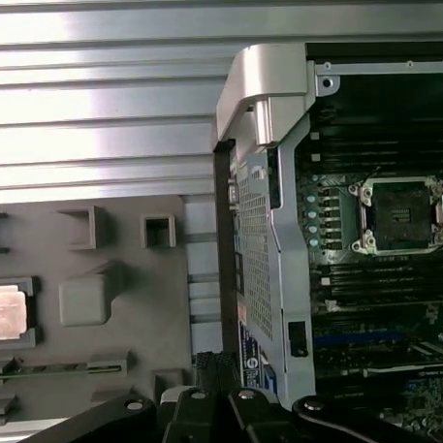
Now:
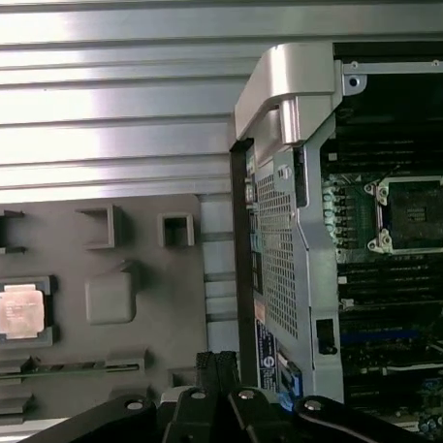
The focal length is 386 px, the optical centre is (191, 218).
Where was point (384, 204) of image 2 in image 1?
[368, 204]
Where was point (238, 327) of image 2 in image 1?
[222, 328]
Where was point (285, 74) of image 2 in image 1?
[258, 74]
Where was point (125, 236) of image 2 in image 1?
[109, 236]
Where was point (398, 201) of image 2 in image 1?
[382, 201]
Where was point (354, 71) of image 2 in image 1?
[327, 72]
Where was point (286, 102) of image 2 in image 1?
[259, 103]
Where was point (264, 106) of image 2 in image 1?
[239, 106]
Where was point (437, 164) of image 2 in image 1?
[422, 165]
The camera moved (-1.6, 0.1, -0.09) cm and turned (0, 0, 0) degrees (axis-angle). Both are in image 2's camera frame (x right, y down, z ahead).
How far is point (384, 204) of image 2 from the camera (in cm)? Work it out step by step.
In image 1: (368, 204)
Lens distortion: small
Corrected for the turn = (368, 204) rotated by (0, 0, 0) degrees = (368, 204)
Disparity in x = 368 − 384 = -16 px
Pixels from centre = 368 − 191 = 177 px
Depth = (focal length × move right − pixels from centre × move ahead) ÷ disparity = (386 × (-1.6) − 177 × (-0.09)) ÷ (-16) = (-617.6 − (-15.93)) ÷ (-16) = -601.67 ÷ (-16) = 37.6 cm
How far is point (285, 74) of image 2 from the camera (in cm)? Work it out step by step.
In image 1: (258, 74)
Lens distortion: small
Corrected for the turn = (258, 74) rotated by (0, 0, 0) degrees = (258, 74)
Disparity in x = 258 − 285 = -27 px
Pixels from centre = 258 − 191 = 67 px
Depth = (focal length × move right − pixels from centre × move ahead) ÷ disparity = (386 × (-1.6) − 67 × (-0.09)) ÷ (-27) = (-617.6 − (-6.03)) ÷ (-27) = -611.57 ÷ (-27) = 22.7 cm
